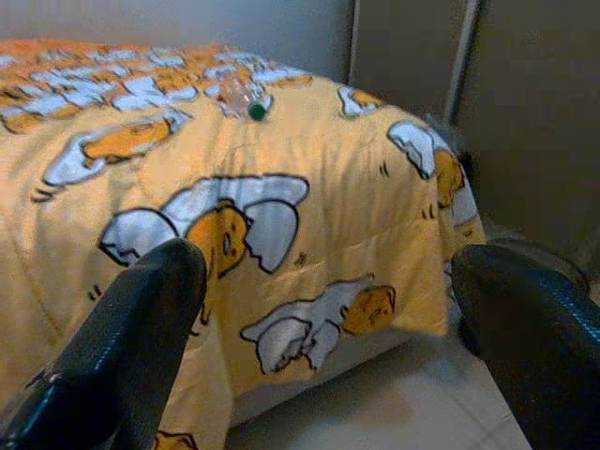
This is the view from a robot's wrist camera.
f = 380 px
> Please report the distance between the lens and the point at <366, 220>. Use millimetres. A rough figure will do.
Close to 655 millimeters.
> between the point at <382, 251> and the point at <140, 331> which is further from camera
The point at <382, 251>, by depth.
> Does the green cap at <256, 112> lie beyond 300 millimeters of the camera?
yes
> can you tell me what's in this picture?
two dark gripper fingers point toward a bed with a yellow cartoon-egg cover, with a clear plastic bottle with a green cap lying on top.
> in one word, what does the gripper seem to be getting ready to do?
grasping
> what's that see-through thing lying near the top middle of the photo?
a clear plastic bottle
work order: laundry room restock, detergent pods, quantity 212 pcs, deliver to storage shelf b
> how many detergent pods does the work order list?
212 pcs
